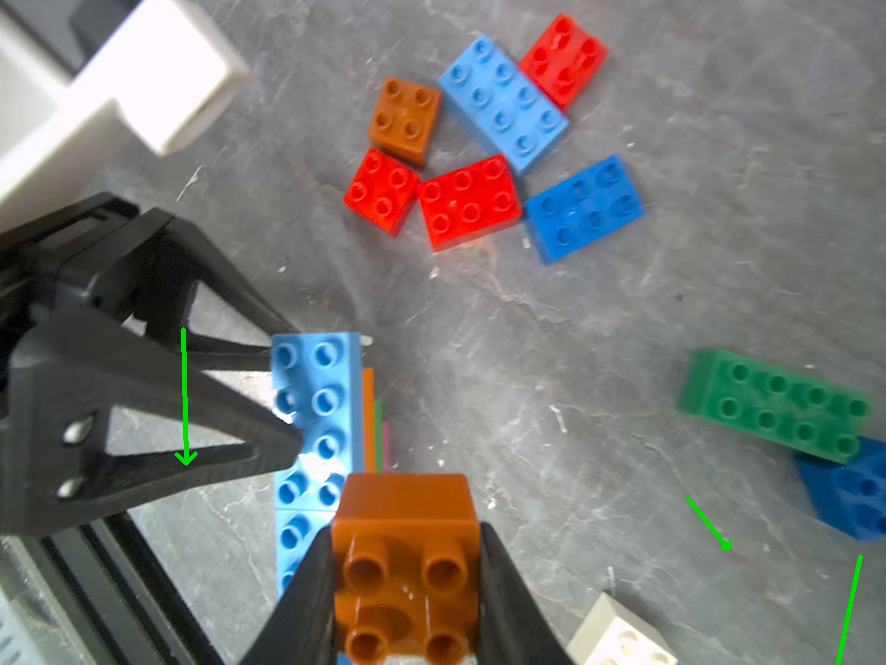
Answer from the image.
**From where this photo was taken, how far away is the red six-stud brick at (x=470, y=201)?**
Looks like 7.6 inches.

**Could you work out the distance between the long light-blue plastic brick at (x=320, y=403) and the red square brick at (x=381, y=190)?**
It comes to 4.5 inches.

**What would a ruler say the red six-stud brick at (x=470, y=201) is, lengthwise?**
Probably 1.9 inches.

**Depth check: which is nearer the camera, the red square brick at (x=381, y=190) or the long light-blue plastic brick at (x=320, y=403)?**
Pretty sure it's the long light-blue plastic brick.

